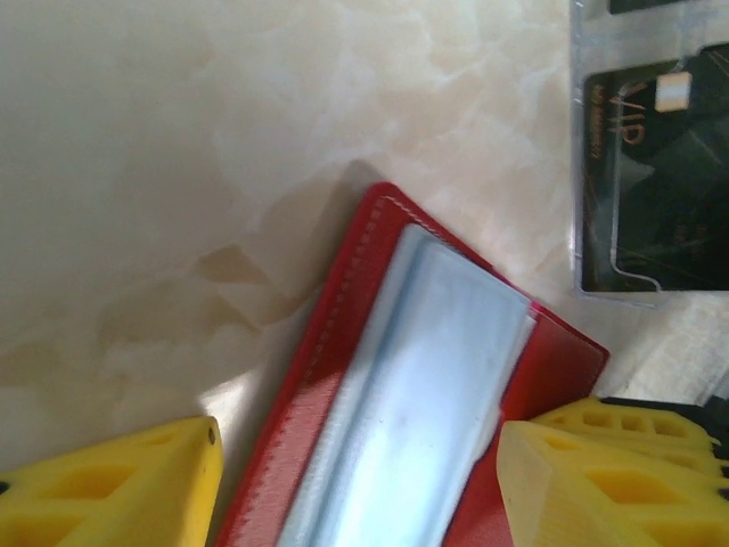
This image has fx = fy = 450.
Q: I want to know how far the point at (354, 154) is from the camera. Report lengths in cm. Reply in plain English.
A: Seen from the camera, the point at (354, 154) lies at a depth of 10.3 cm.
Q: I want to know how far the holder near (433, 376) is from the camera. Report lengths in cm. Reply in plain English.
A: Seen from the camera, the holder near (433, 376) lies at a depth of 12.5 cm.
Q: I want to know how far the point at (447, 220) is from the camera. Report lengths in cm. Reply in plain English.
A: Seen from the camera, the point at (447, 220) lies at a depth of 12.8 cm.
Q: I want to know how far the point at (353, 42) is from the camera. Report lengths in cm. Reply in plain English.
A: Seen from the camera, the point at (353, 42) lies at a depth of 9.6 cm.
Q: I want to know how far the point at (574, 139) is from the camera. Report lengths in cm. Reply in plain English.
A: Seen from the camera, the point at (574, 139) lies at a depth of 16.2 cm.
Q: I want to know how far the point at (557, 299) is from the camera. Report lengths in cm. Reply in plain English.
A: Seen from the camera, the point at (557, 299) lies at a depth of 18.2 cm.
